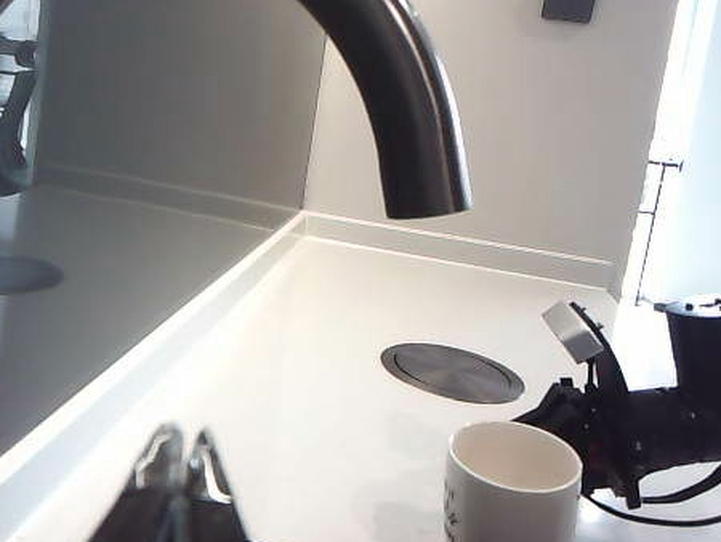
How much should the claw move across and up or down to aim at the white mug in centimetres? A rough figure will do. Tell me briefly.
Just 18 cm to the right and 34 cm down.

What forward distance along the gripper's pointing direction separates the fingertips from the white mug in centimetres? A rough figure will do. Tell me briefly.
Close to 24 cm.

